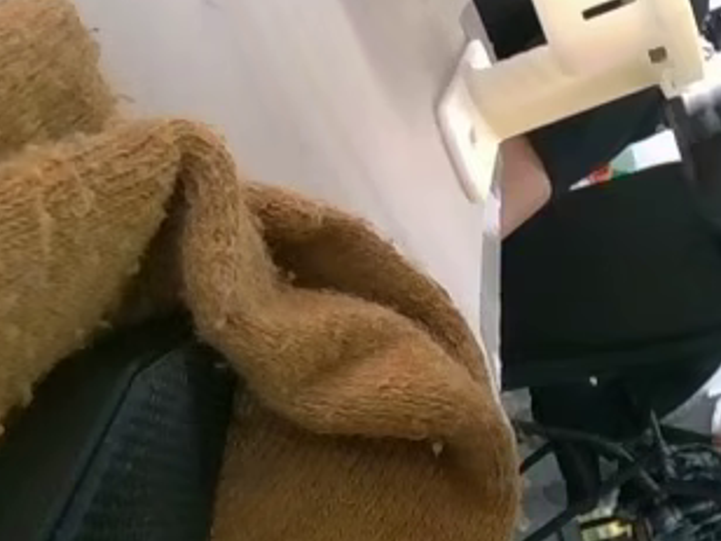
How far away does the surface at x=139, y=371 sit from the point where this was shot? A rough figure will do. 8 cm or so.
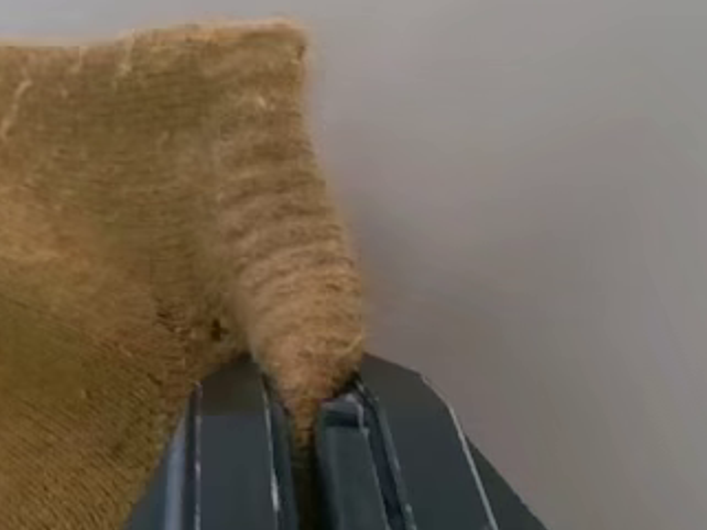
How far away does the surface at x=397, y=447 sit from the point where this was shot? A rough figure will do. 7 cm or so.
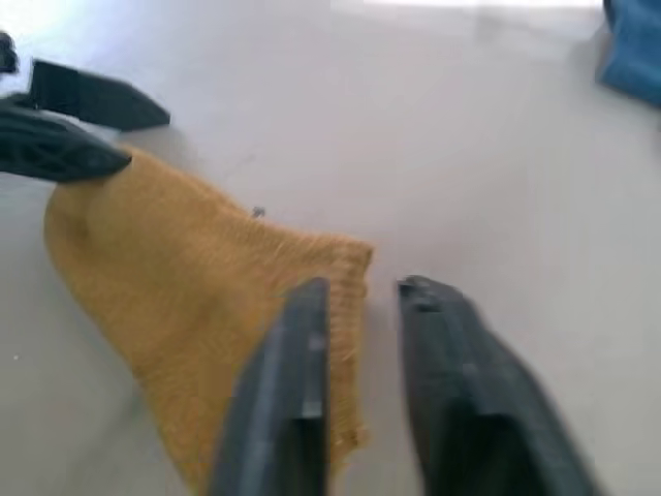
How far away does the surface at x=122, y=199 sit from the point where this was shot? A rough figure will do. 17 cm or so.
